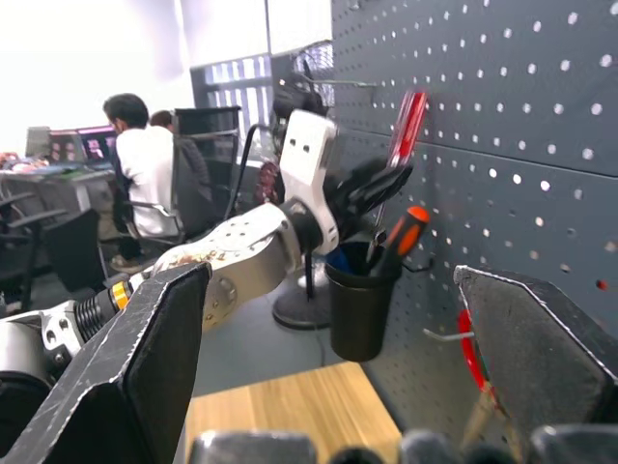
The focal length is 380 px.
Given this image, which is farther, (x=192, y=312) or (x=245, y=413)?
(x=245, y=413)

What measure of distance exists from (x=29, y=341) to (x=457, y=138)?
363 millimetres

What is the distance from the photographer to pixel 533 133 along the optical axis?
244 mm

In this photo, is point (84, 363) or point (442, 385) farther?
point (442, 385)

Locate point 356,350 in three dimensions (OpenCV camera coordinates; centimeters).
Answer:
(5.4, 12.1, 38.9)

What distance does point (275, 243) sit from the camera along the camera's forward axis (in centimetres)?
29.2

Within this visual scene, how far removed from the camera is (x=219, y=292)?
27.3 cm

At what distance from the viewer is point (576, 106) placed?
0.700 feet

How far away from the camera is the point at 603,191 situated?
0.20m

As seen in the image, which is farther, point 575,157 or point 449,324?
point 449,324

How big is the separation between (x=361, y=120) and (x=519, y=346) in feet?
1.56

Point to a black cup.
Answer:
[359,307]

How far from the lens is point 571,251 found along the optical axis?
0.747ft

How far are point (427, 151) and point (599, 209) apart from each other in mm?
175

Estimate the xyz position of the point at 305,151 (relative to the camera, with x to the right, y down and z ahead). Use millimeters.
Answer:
(1, -62, 296)

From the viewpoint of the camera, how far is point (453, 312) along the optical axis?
0.36 metres

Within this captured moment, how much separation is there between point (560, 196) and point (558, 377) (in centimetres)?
20.3

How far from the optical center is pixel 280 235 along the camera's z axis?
0.30 metres
